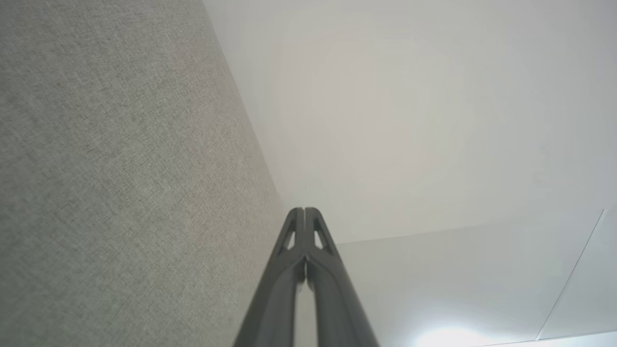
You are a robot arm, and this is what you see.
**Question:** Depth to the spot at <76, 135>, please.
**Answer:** 143 millimetres

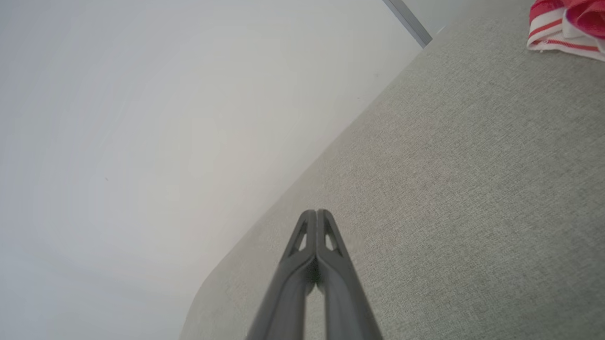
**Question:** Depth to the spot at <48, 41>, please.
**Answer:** 509 millimetres

